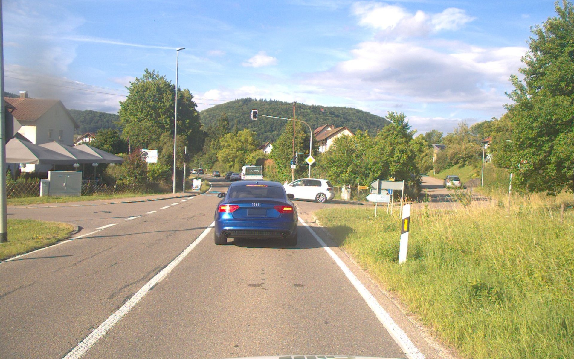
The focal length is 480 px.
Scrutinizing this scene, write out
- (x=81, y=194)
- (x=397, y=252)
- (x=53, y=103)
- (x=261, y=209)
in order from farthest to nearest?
1. (x=53, y=103)
2. (x=81, y=194)
3. (x=261, y=209)
4. (x=397, y=252)

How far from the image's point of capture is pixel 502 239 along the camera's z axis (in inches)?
332

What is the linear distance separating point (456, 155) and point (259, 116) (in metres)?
48.1

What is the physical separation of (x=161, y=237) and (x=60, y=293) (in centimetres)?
572

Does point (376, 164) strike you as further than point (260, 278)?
Yes

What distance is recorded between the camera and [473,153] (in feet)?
253

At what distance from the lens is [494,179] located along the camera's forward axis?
49696mm

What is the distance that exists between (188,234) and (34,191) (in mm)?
21602

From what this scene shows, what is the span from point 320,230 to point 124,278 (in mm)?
7825

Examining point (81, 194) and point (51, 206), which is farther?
point (81, 194)

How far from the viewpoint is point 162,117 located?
7526cm

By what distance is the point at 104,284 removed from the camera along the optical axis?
6784 millimetres

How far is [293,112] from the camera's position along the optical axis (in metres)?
59.4

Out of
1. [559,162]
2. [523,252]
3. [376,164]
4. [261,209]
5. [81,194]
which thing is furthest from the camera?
[376,164]

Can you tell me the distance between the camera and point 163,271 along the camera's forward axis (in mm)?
7626

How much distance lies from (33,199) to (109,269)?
23727 mm

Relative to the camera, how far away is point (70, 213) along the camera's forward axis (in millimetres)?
20933

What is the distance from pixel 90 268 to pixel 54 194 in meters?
24.5

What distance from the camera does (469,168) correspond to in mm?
72061

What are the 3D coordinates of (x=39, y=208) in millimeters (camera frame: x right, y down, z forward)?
(-13158, 1600, 25215)

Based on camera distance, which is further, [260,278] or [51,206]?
[51,206]

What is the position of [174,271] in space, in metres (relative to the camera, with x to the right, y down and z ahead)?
(-1.86, 1.43, 7.66)

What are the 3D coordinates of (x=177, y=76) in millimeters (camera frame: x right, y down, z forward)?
(-8313, -6915, 35063)
